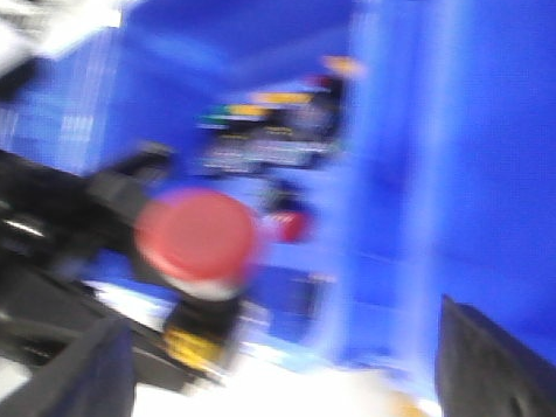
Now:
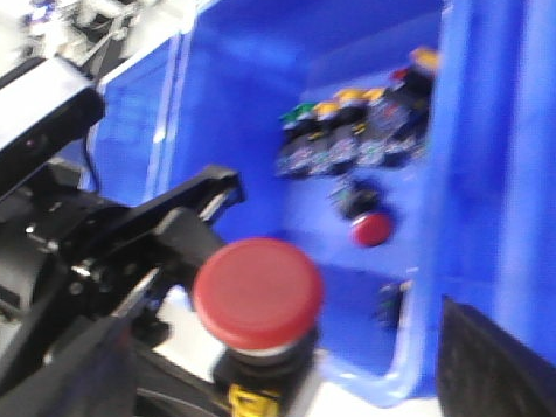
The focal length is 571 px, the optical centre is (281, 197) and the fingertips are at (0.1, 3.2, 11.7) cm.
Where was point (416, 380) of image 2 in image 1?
[330, 345]
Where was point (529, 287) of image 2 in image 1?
[437, 255]
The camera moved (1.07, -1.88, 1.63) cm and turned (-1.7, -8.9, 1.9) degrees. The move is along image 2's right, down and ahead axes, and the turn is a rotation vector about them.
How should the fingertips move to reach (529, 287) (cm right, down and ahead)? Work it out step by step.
In image 1: (437, 255)
Lens distortion: small
Without the rotation = (437, 255) rotated by (1.7, 8.9, -1.9) degrees = (539, 234)
Disparity in y = 234 - 287 = -53 px
Pixels from centre = 234 - 197 = 37 px
Depth = (focal length × move down - pixels from centre × move ahead) / disparity = (571 × (-1.88) - 37 × 1.63) / (-53) = (-1073.48 - 60.31) / (-53) = -1133.79 / (-53) = 21.4 cm
Right of the camera = (x - centre x) × depth / focal length = (529 - 281) × 21.4 / 571 = 9.3 cm
Down from the camera = (y - centre y) × depth / focal length = (287 - 197) × 21.4 / 571 = 3.4 cm
From the fingertips = (right, down, depth) - fingertips = (9.3, 3.4, 21.4) - (0.1, 3.2, 11.7) = (9.2, 0.2, 9.7) cm
Between the fingers? no
